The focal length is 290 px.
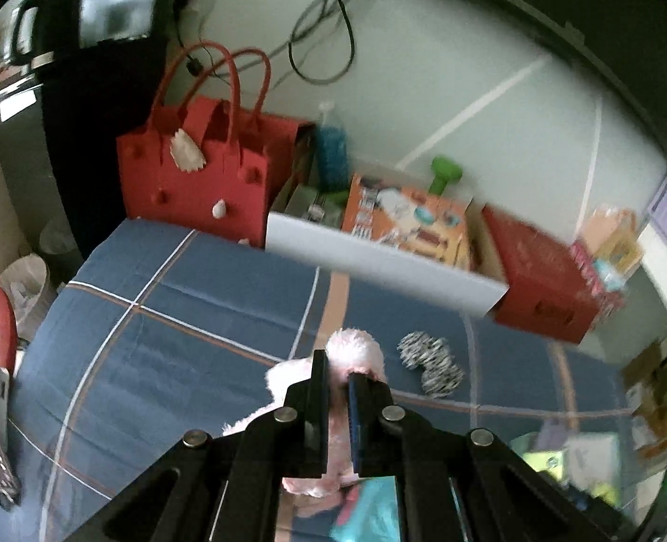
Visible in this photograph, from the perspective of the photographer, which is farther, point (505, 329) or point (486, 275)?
point (486, 275)

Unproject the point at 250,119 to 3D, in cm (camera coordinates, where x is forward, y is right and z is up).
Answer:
(40.7, -13.2, 24.5)

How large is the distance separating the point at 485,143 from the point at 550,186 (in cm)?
22.1

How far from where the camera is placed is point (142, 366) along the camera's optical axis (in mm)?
240

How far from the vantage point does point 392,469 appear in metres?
0.057

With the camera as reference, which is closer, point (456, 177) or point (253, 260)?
point (253, 260)

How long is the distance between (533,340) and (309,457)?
0.508 meters

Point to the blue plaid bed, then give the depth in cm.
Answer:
[170,337], 27.3 cm

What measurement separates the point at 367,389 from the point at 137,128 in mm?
516

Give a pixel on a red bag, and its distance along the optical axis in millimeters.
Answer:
[198, 182], 398 millimeters

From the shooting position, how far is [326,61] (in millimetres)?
482

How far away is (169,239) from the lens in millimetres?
372

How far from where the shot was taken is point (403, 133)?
57.8 centimetres

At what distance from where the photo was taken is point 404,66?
47.3 cm

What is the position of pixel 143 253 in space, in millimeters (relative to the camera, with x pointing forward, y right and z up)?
(342, -265, 28)

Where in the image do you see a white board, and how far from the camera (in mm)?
(381, 271), 430 mm

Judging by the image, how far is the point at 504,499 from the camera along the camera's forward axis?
0.036m

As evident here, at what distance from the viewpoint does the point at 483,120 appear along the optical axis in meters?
0.514

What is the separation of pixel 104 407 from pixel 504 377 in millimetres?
497

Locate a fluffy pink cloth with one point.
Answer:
(356, 349)

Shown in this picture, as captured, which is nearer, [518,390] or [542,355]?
[518,390]
